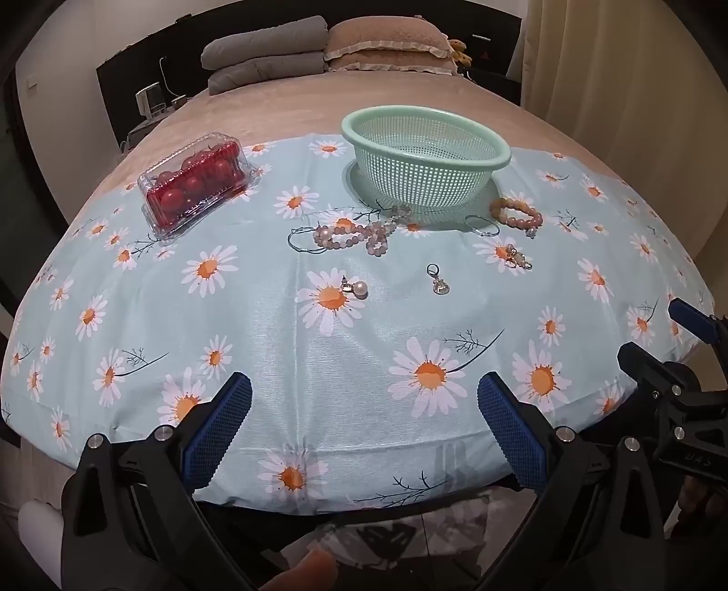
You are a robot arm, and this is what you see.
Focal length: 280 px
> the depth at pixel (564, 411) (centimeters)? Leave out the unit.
18.2
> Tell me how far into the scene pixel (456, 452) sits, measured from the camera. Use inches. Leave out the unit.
6.9
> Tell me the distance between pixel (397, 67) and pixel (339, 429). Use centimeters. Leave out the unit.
157.3
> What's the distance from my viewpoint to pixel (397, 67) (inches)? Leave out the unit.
42.6
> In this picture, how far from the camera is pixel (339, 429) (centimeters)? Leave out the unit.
18.3
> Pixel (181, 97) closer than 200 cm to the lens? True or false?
true
